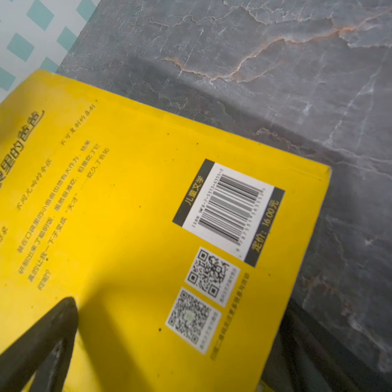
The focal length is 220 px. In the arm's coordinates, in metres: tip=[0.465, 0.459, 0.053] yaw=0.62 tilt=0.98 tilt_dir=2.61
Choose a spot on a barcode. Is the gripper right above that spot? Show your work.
Barcode: pixel (228, 210)
Going straight down, the gripper lands at: (178, 314)
Error right in the picture ≈ 0.026 m
Error up in the picture ≈ 0.040 m
Picture right, in the arm's axes = (cos(yaw), sin(yaw)) = (cos(0.62), sin(0.62)) = (0.814, 0.581)
Picture up, in the arm's axes = (-sin(yaw), cos(yaw)) = (-0.581, 0.814)
Move = error right * picture right + error up * picture up = 0.026 * (0.814, 0.581) + 0.040 * (-0.581, 0.814) = (-0.002, 0.048) m
Target = tip + move = (0.465, 0.459) + (-0.002, 0.048) = (0.463, 0.507) m
Distance to move = sqrt((-0.002)^2 + 0.048^2) = 0.048 m
Lined up (within 0.02 m)? 0.048 >= 0.02, so no
